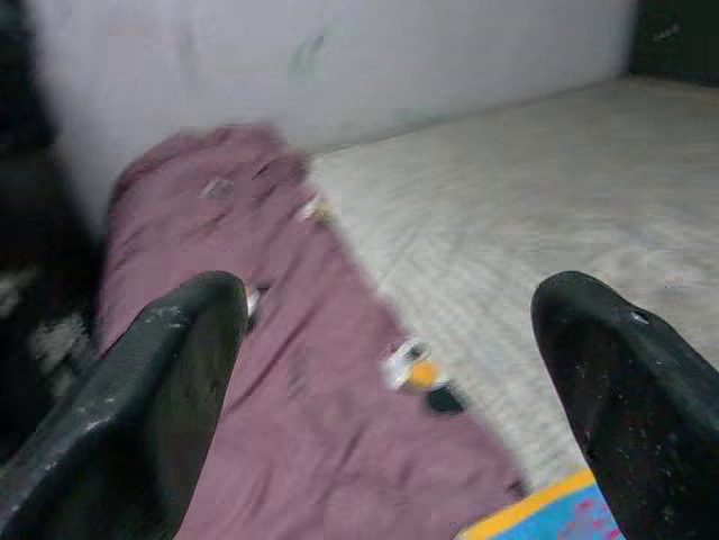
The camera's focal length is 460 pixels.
**Question:** In this image, which is closer: point 45,62 or point 630,246?
**Answer:** In the comparison between point 45,62 and point 630,246, the closer to the camera is point 630,246.

**Question:** how far point 489,333 from point 330,345
Round it.
**Answer:** A string stretched from point 489,333 to point 330,345 would measure 21 cm.

**Question:** how far away is point 45,62 from point 453,398
Round it.
**Answer:** Straight-line distance, point 453,398 to point 45,62: 113 cm.

**Question:** What's the distance to point 489,333 from the camera position? Round it.
**Answer:** From the look of it, point 489,333 is 61 cm from the camera.

**Question:** What's the straight distance from point 507,380 over to point 433,277? Round it.
**Answer:** distance from point 507,380 to point 433,277 is roughly 24 cm

**Question:** What is the depth value of point 453,398? Round it.
**Answer:** Point 453,398 is at a depth of 51 cm.

